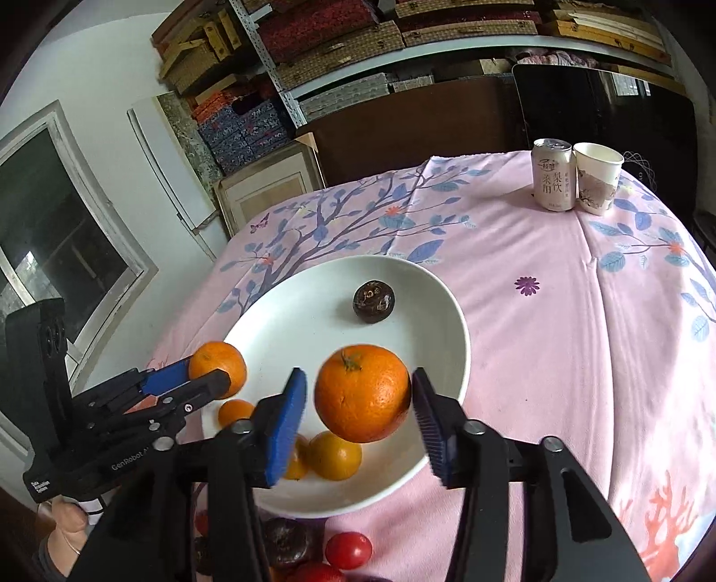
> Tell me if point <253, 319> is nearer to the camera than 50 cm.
Yes
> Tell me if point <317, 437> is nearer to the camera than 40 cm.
Yes
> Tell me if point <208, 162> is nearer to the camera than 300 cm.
Yes
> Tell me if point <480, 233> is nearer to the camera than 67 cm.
Yes
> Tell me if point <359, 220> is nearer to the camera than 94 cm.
Yes
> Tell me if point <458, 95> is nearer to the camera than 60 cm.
No
